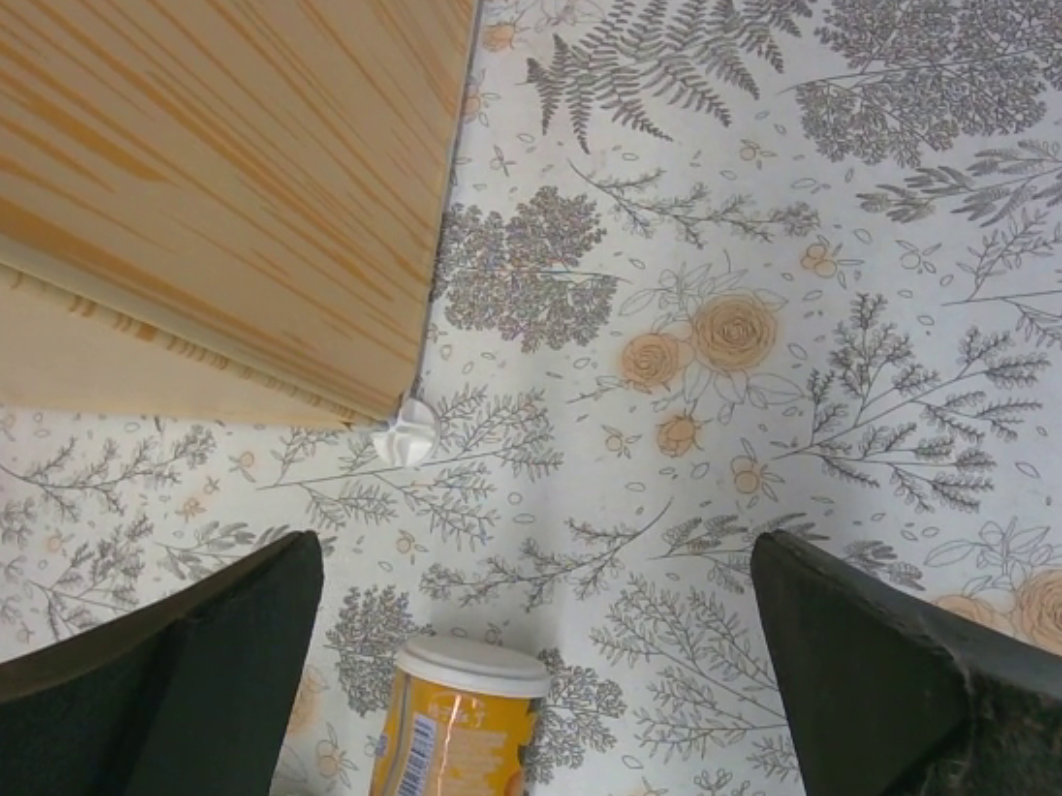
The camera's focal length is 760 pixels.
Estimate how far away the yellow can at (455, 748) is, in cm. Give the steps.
Real span ≈ 5.9 cm
Opposite edges: (383, 733), (524, 764)
Apparent span = √((524 − 383)² + (764 − 733)²) = 144 px
Depth = focal length × real span ÷ apparent span = 760 × 5.9 ÷ 144 = 31.1 cm
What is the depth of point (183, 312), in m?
0.233
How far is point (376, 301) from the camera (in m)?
0.348
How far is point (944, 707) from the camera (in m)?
0.078
